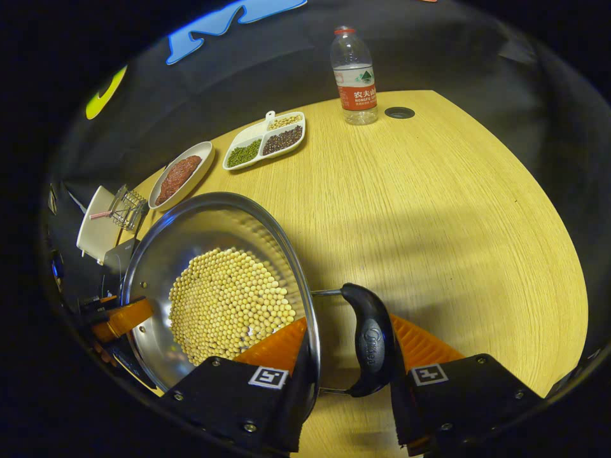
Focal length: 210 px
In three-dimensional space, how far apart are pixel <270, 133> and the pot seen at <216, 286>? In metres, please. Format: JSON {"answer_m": 0.306}
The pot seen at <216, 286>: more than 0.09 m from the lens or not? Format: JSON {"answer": true}
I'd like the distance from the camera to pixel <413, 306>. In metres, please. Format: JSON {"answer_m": 0.138}
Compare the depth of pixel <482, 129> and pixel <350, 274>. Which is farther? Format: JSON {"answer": "pixel <482, 129>"}
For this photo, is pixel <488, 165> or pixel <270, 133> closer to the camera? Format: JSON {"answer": "pixel <488, 165>"}
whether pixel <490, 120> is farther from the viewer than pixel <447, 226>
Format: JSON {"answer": true}
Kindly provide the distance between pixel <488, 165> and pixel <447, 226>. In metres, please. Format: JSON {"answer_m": 0.136}
